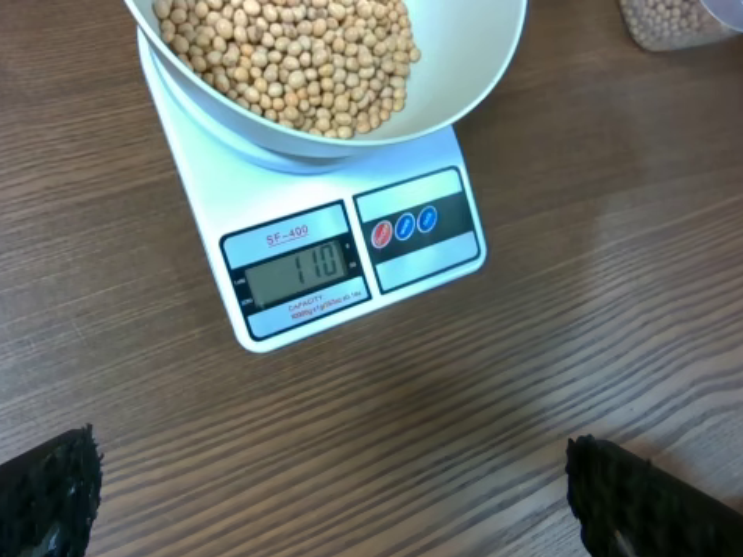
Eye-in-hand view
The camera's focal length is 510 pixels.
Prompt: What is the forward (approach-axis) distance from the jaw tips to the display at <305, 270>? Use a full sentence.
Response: Only counting the approach direction, the display at <305, 270> is forward of the fingertip plane by 164 mm.

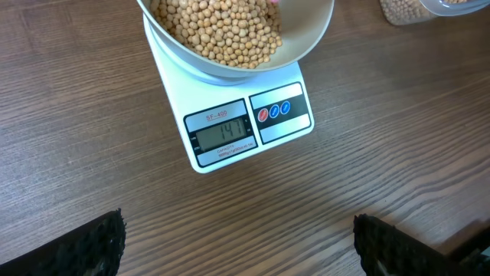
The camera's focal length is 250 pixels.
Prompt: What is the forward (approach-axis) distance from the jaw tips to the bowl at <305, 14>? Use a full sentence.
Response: Only counting the approach direction, the bowl at <305, 14> is forward of the fingertip plane by 190 mm.

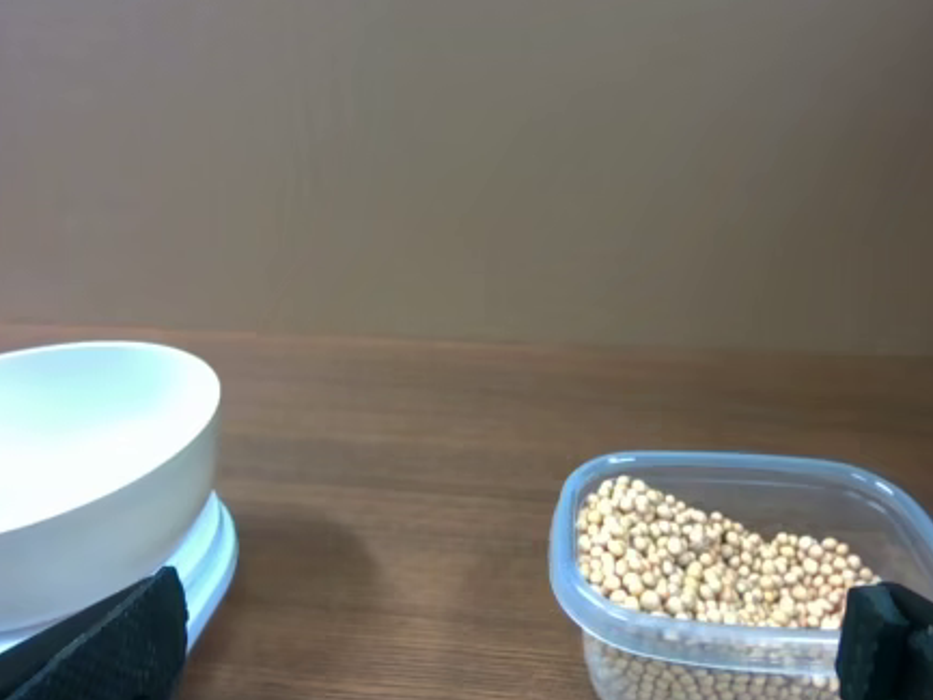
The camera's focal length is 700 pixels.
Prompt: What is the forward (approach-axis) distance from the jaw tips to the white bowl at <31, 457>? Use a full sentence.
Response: Only counting the approach direction, the white bowl at <31, 457> is forward of the fingertip plane by 234 mm.

